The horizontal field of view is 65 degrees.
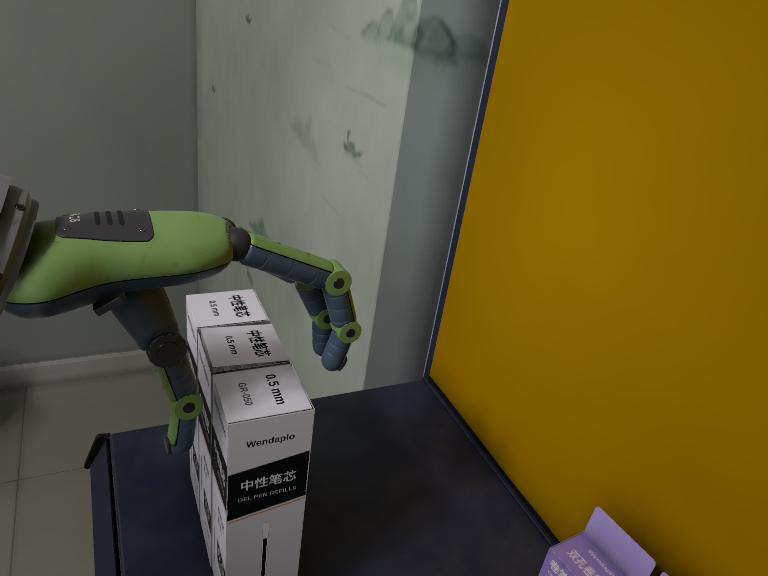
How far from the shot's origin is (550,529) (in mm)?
540

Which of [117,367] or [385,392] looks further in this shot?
[117,367]

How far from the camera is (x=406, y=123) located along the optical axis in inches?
28.68

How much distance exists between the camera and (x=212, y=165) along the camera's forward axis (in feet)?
6.179

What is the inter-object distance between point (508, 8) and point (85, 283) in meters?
0.432

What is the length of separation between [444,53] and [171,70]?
5.014 ft

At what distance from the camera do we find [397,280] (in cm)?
84.2

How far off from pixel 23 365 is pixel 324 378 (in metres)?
1.686

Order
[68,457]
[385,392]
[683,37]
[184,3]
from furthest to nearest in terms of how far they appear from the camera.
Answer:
[68,457] > [184,3] > [385,392] > [683,37]

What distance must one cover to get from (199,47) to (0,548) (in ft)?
5.195

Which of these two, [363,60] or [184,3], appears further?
[184,3]

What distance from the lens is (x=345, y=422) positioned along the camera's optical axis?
0.637 m

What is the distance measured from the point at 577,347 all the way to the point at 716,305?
0.130 metres

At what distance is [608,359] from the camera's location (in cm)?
45.9

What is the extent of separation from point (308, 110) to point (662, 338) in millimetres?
770

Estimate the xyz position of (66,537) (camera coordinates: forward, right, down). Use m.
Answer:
(1.747, -0.920, 0.723)

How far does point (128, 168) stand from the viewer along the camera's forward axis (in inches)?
80.74

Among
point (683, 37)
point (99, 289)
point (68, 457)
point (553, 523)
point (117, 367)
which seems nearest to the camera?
point (99, 289)

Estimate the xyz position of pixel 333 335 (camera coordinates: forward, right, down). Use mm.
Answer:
(364, -30, 29)

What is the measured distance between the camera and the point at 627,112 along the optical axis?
42.2cm

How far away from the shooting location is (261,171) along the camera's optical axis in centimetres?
134.7

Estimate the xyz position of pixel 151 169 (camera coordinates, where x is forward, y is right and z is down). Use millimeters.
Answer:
(2083, -803, -409)

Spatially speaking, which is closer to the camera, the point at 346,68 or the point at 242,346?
the point at 242,346
